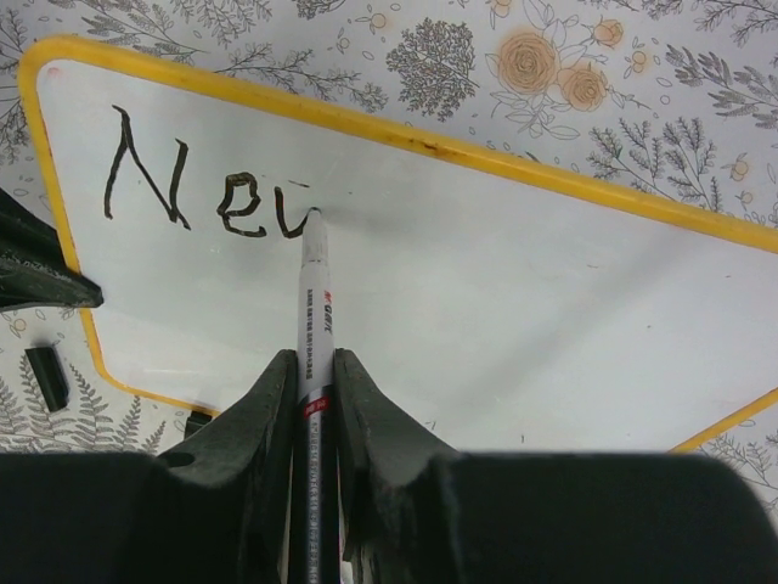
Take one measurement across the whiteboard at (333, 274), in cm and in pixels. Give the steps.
Actual span ≈ 28.1 cm
Endpoints: (52, 201), (772, 389)
Apparent span = √((772 - 52)² + (389 - 201)²) = 744 px
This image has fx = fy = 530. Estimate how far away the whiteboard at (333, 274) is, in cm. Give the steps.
Depth = focal length · actual span / apparent span = 530 · 28.1 / 744 = 20.0 cm
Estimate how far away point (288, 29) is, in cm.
32.4
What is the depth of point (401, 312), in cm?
21.4
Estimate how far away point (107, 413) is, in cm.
33.1
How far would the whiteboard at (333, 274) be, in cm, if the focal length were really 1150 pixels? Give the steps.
Depth = focal length · actual span / apparent span = 1150 · 28.1 / 744 = 43.4 cm
